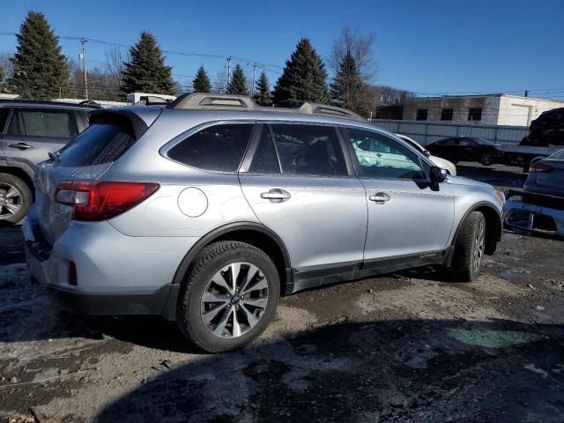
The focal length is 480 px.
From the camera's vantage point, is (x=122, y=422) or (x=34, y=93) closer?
(x=122, y=422)

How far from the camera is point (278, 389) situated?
116 inches

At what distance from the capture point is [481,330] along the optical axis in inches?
158

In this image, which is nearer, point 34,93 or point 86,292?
point 86,292

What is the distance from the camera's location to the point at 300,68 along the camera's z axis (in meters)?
46.6

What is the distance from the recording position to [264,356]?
11.1 ft

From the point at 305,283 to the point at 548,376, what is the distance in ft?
5.96

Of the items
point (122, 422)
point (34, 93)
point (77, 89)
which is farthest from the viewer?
point (77, 89)

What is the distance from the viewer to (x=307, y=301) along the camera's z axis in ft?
14.6

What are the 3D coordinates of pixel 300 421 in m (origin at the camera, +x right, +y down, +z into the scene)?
(0.10, 1.17, 2.64)

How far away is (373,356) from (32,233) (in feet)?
8.74

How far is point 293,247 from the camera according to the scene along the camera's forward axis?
11.8 feet

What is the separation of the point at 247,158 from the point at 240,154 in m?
0.06

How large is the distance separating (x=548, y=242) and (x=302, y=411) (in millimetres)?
6287

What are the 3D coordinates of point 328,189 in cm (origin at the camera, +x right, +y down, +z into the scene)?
(37, -17, 376)

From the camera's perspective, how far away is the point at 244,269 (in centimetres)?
337

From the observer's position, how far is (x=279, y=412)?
2.72m

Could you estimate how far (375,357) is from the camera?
11.2 feet

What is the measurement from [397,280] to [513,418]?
251 cm

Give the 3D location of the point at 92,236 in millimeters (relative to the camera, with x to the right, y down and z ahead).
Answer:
(-1138, 151, 2861)

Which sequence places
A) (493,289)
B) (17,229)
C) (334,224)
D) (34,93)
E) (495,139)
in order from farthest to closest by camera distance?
(34,93) → (495,139) → (17,229) → (493,289) → (334,224)

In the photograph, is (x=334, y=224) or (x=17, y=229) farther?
(x=17, y=229)

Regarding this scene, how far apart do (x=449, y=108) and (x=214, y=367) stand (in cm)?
6018
